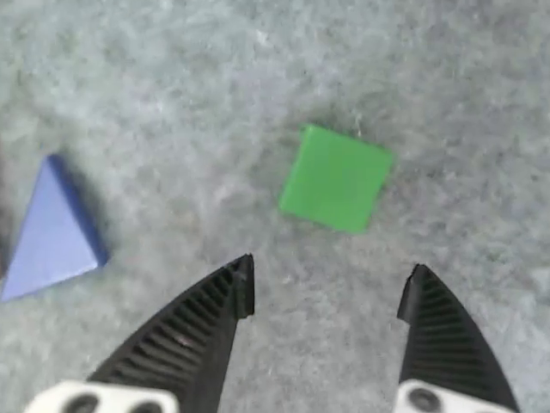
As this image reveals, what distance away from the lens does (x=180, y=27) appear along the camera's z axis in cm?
13.7

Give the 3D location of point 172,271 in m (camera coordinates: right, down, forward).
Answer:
(-0.042, 0.029, 0.166)

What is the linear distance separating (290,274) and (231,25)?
0.101 meters

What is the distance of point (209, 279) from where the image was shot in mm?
111

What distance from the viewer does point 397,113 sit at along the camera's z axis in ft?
0.493

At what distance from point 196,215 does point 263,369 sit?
81mm

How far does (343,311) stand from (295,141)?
81mm

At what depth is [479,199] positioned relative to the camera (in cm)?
16.2

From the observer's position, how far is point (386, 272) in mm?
171

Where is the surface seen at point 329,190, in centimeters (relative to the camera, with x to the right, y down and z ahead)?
(2.2, -0.4, 14.9)

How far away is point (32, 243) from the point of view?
0.501ft

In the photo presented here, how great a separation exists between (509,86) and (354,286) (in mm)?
100

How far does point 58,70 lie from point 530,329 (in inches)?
8.97

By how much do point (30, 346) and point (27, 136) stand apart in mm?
94

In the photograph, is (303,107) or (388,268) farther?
(388,268)

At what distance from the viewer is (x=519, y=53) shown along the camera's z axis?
14.5 cm

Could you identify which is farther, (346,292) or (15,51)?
(346,292)

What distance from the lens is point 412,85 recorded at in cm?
14.7

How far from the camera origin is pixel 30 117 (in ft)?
0.473

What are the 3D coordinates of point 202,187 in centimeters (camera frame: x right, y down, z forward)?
(-2.8, -0.6, 15.5)
